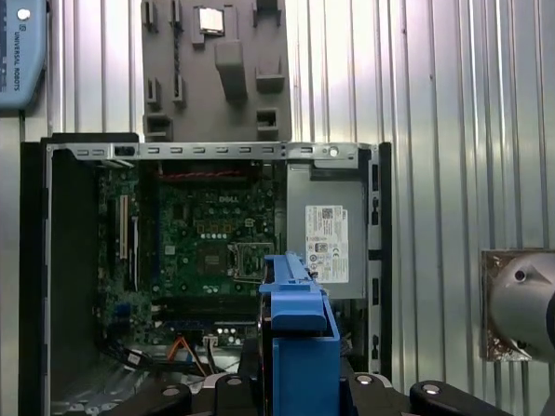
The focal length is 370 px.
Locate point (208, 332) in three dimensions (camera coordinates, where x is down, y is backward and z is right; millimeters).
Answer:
(167, -489, -93)

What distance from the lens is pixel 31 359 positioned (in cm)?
34.0

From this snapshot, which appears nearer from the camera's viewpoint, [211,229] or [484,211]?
[211,229]

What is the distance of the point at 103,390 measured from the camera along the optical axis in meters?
0.40

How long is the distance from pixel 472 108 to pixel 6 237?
0.70 m

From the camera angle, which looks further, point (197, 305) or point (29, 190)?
point (197, 305)

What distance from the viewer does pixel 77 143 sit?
1.150 ft

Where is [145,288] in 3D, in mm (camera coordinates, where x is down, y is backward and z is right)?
(111, -500, -181)

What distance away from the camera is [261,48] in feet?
1.74

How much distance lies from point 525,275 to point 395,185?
20.8 centimetres

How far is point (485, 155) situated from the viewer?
0.55 metres

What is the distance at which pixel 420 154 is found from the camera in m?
0.54

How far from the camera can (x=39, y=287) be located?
34.7 cm

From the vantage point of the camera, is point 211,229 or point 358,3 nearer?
point 211,229

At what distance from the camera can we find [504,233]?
545 mm

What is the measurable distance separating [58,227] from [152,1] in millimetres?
344

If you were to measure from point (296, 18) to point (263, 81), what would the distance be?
12.8 cm
